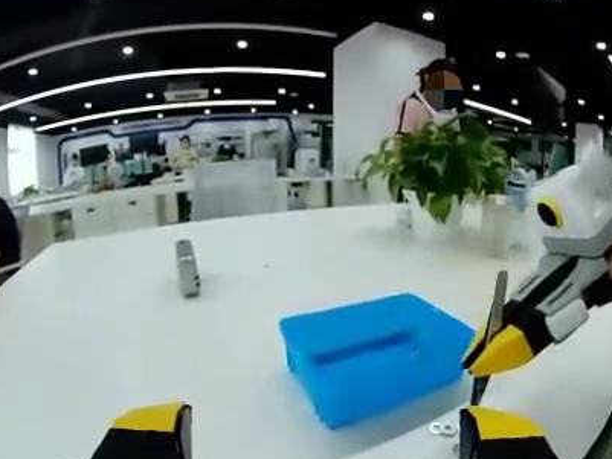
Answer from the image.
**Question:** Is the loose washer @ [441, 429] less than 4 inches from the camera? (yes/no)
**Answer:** no

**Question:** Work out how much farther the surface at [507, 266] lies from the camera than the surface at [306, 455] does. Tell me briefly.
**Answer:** 15.1 inches behind.

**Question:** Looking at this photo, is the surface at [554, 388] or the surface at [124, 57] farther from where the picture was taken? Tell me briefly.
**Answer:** It's the surface at [124, 57].

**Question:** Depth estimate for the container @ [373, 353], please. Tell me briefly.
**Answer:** It's 13.2 inches away.

